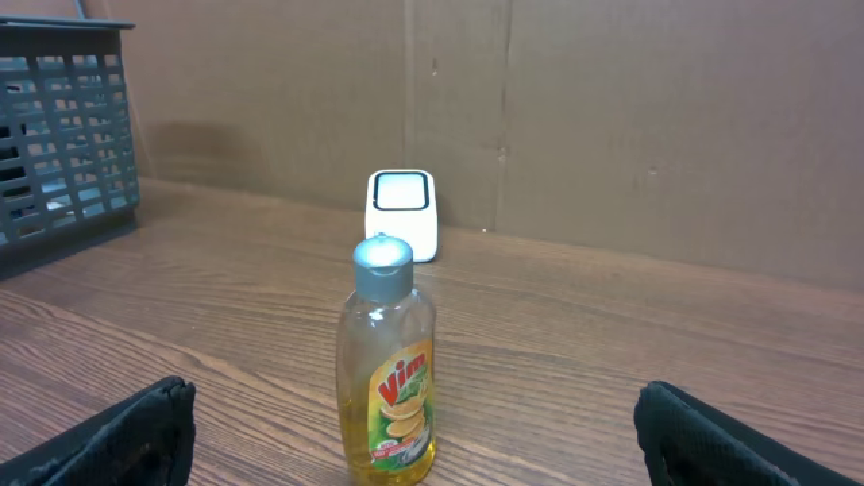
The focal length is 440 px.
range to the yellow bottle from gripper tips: 14 cm
